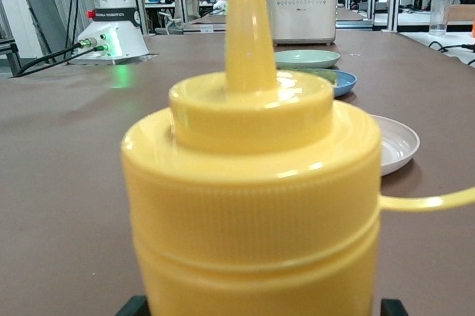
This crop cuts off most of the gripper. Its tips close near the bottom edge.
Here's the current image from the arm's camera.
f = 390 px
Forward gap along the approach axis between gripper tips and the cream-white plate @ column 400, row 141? 32.8 centimeters
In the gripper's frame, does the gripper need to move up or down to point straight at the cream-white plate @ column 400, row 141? Up
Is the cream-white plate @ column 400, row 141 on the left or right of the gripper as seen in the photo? Right
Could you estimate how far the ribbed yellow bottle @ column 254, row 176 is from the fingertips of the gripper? 10.1 centimeters
